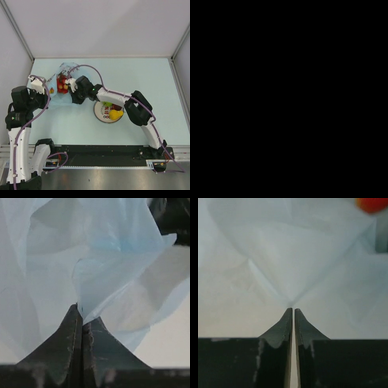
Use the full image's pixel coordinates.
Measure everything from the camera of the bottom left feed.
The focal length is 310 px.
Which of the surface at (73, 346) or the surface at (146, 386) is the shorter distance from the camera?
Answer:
the surface at (146, 386)
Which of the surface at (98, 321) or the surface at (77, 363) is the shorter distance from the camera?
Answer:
the surface at (77, 363)
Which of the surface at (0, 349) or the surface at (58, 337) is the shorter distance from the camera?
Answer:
the surface at (58, 337)
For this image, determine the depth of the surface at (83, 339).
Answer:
approx. 10.4 cm
